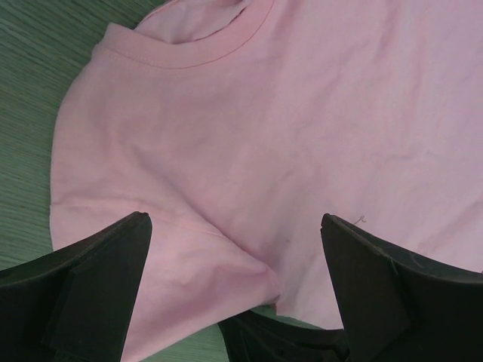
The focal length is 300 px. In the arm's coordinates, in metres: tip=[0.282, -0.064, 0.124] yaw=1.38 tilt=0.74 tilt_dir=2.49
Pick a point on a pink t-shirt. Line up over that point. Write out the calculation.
Pink t-shirt: at (235, 120)
Spot straight below the gripper: (186, 176)
Error right in the picture ≈ 0.043 m
Error up in the picture ≈ 0.046 m
Picture right, in the arm's axes = (cos(yaw), sin(yaw)) = (cos(1.38), sin(1.38)) = (0.190, 0.982)
Picture up, in the arm's axes = (-sin(yaw), cos(yaw)) = (-0.982, 0.190)
Move = error right × picture right + error up × picture up = 0.043 × (0.190, 0.982) + 0.046 × (-0.982, 0.190) = (-0.037, 0.051) m
New position = tip + move = (0.282, -0.064) + (-0.037, 0.051) = (0.245, -0.013) m
Length of the move = √((-0.037)² + 0.051²) = 0.063 m
Lined up already (within 0.02 m)? 0.063 ≥ 0.02, so no
